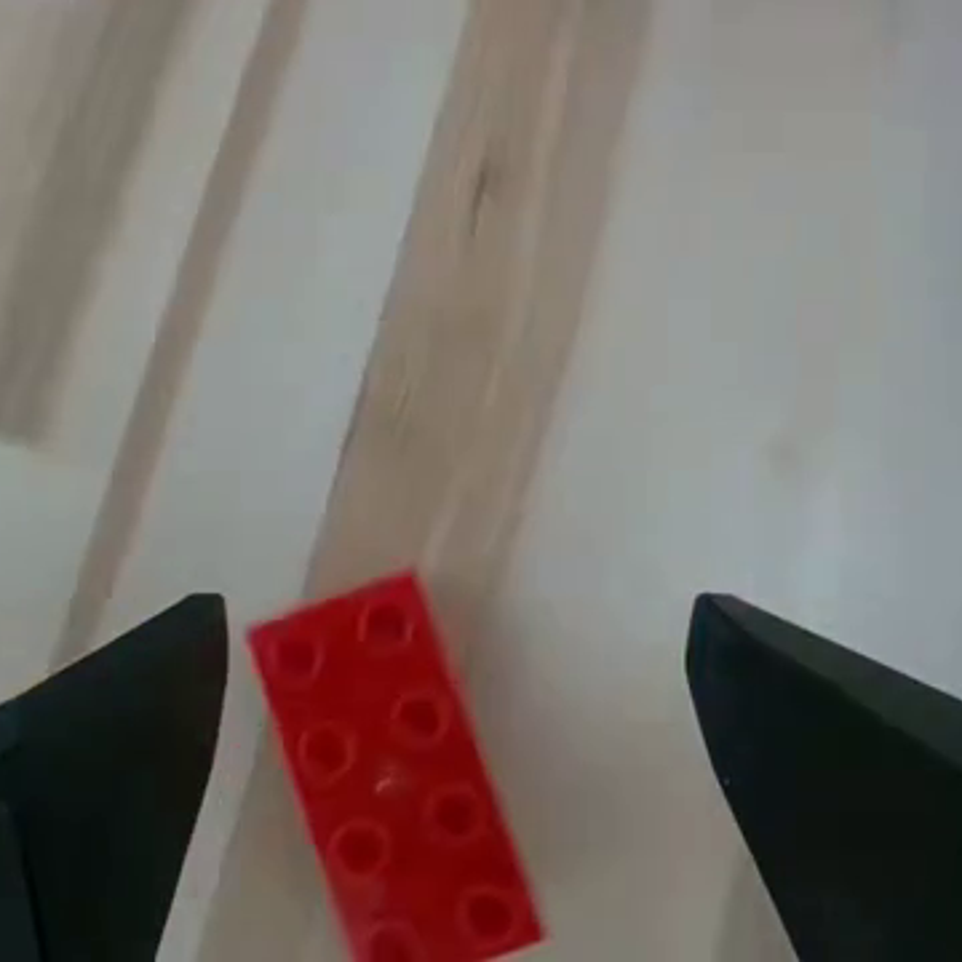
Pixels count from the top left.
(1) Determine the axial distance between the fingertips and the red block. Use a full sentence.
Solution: Along the tool axis, the red block sits beyond the tool tip by 0.7 in.
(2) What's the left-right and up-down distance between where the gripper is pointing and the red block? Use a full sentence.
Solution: Aiming the tool tip at the red block without moving forward requires 0.3 in left and 1.5 in down.
